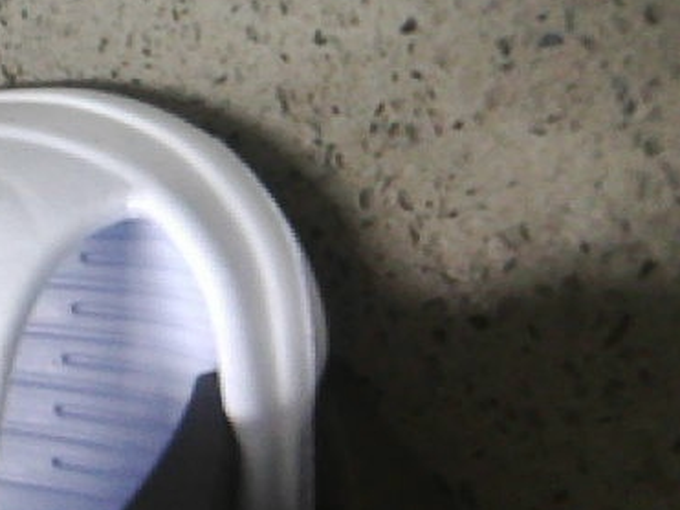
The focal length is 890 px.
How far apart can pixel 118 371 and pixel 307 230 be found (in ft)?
0.122

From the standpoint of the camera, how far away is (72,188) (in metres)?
0.131

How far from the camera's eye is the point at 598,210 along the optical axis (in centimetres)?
11.4

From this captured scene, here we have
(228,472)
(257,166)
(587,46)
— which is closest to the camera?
(228,472)

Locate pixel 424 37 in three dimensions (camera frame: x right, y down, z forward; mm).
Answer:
(12, -30, 123)

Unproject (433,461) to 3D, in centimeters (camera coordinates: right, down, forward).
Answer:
(1.3, 2.8, 12.6)

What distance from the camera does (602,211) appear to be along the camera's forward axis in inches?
4.48

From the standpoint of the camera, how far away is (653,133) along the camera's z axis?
0.110 meters

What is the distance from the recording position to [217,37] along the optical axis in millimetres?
139

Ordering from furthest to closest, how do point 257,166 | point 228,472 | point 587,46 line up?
1. point 257,166
2. point 587,46
3. point 228,472

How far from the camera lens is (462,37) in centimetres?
12.1

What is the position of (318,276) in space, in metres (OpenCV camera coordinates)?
(-0.003, 0.003, 0.133)

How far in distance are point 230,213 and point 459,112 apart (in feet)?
0.111

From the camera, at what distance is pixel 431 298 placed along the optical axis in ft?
0.410

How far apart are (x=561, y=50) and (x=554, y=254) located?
0.085ft

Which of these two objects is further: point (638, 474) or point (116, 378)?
point (116, 378)

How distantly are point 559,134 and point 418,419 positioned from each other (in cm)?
4.3

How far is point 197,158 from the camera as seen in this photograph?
12.7 cm

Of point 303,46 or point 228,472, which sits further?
point 303,46

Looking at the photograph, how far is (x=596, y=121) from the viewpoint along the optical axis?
11.3 centimetres
